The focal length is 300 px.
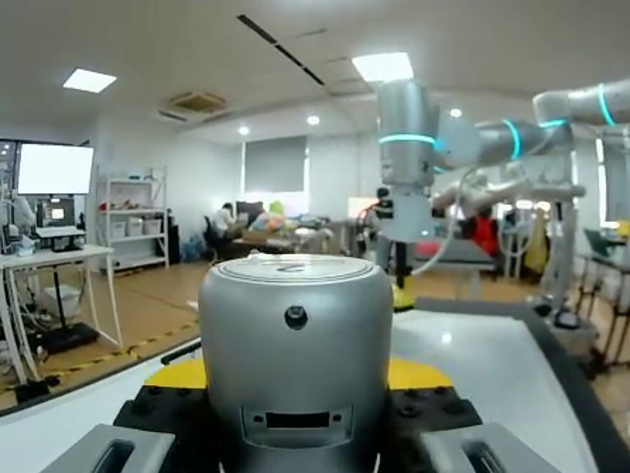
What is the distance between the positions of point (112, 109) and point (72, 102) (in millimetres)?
723

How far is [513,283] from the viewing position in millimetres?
3604

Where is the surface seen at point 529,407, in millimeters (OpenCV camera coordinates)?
(271, 215, 258)

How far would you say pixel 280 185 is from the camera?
556.5 centimetres

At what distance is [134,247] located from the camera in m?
4.378

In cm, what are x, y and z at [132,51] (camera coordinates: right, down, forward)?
(-184.8, -189.2, 219.4)

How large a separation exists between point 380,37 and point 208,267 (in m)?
4.240

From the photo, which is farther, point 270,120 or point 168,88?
point 270,120

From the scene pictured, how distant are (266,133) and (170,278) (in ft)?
10.382

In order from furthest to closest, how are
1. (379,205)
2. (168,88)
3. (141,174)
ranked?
(141,174) → (168,88) → (379,205)

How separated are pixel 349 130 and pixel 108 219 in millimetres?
4273

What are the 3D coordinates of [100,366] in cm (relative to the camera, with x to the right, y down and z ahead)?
(-137.8, 85.7, 144.3)

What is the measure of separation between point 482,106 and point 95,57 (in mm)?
4922

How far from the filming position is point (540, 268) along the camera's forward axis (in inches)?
131.70

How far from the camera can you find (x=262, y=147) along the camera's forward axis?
18.440 ft

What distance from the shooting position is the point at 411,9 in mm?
1827

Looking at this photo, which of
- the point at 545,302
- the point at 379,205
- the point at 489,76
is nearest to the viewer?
the point at 379,205

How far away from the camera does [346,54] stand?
2.717 m

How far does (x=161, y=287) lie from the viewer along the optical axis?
345.6 cm

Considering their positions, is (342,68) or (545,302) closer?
(545,302)

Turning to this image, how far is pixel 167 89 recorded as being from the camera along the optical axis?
130.10 inches

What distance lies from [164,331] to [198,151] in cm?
420.0

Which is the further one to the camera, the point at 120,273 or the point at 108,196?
the point at 120,273
